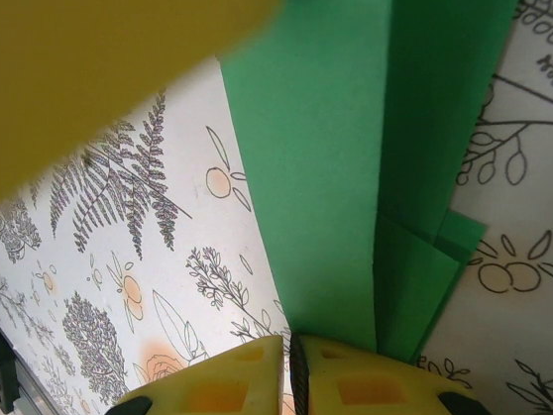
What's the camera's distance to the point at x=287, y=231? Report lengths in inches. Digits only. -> 3.1
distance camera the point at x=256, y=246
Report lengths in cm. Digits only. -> 9.4
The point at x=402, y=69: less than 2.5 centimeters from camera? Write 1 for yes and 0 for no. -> 0
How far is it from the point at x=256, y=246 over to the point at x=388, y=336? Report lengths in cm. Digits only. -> 3.6
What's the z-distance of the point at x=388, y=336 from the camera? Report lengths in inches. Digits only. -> 3.0
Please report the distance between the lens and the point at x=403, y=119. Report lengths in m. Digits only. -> 0.060
